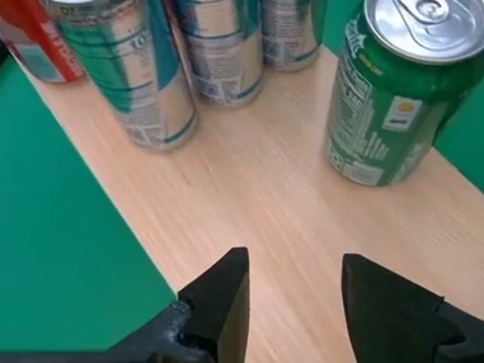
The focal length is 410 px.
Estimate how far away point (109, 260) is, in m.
0.410
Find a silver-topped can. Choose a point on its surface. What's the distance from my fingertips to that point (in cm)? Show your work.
Where the fingertips would meet: pixel (289, 271), depth ≈ 11.0 cm
Silver-topped can: pixel (102, 3), depth ≈ 17.0 cm
Forward = object depth - fingertip depth = 17.0 - 11.0 = 6.0 cm
Right of the fingertips ≈ -7.2 cm
Down from the fingertips ≈ -10.1 cm
Total distance = sqrt(forward^2 + right^2 + down^2) = sqrt(6.0^2 + (-7.2)^2 + (-10.1)^2) = 13.8 cm
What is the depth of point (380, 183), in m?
0.263
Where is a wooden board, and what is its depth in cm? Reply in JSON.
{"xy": [245, 189], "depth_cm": 27.6}
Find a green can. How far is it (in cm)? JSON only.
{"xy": [421, 28], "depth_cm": 16.5}
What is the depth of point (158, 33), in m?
0.201
